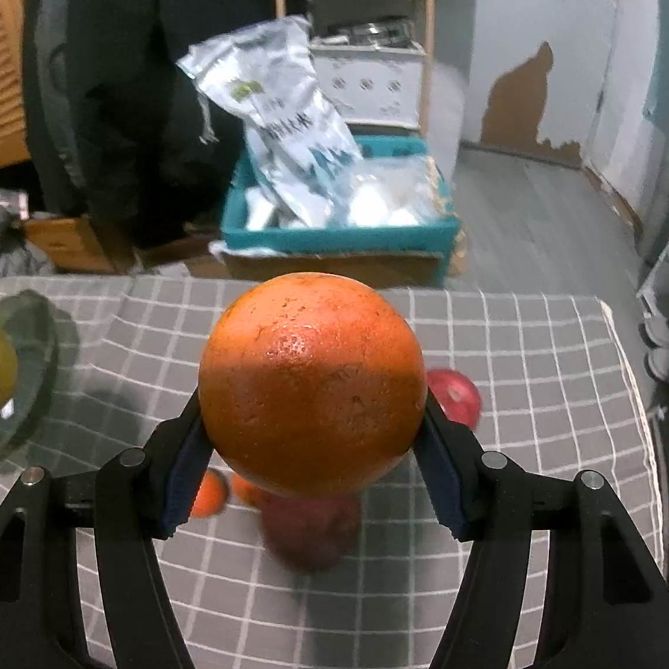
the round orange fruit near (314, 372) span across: 6.2 centimeters
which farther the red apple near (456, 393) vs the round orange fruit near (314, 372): the red apple
